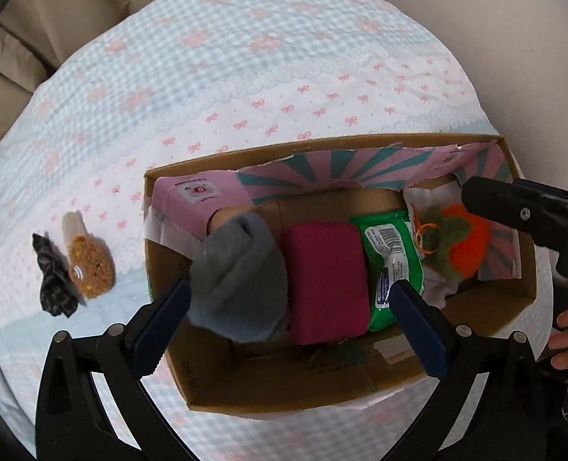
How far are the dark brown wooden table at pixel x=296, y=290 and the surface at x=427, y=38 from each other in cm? Can't see any dark brown wooden table.
Depth reading at the magenta pouch in cm? 17.4
Point to the orange knitted fruit, then give the depth in cm. x=463, y=247, 16.3 cm
Point to the green wipes pack. x=390, y=255
Find the bedspread and give the pixel. x=252, y=75
